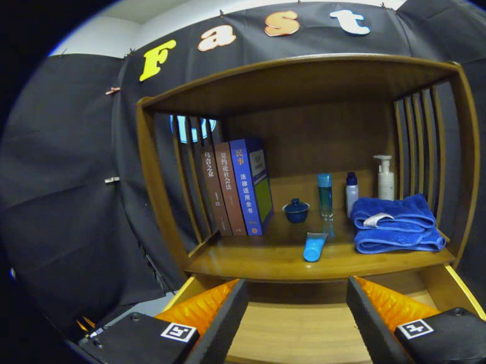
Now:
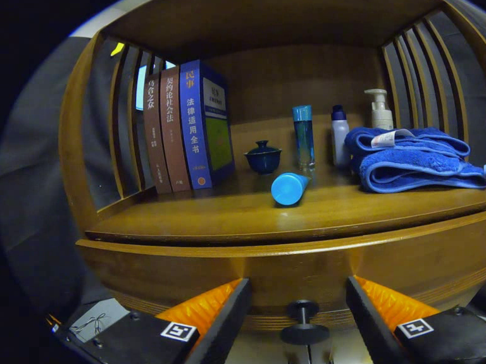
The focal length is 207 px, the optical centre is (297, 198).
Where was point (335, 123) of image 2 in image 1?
[349, 188]
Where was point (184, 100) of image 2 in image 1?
[238, 174]
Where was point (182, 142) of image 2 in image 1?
[239, 204]
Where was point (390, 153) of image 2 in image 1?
[372, 233]
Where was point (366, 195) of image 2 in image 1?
[358, 255]
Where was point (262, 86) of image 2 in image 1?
[293, 146]
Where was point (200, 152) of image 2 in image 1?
[253, 212]
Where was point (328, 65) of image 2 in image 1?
[347, 125]
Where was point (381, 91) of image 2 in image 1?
[387, 157]
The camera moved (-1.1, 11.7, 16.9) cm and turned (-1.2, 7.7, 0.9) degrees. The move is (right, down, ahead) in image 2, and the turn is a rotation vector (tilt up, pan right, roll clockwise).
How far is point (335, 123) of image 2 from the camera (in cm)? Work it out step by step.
Match in image 1: (349, 188)
Lens distortion: too large to triangulate
Depth ≈ 36.3 cm
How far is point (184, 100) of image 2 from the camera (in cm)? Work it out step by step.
Match in image 1: (238, 174)
Lens distortion: too large to triangulate
Depth ≈ 26.9 cm
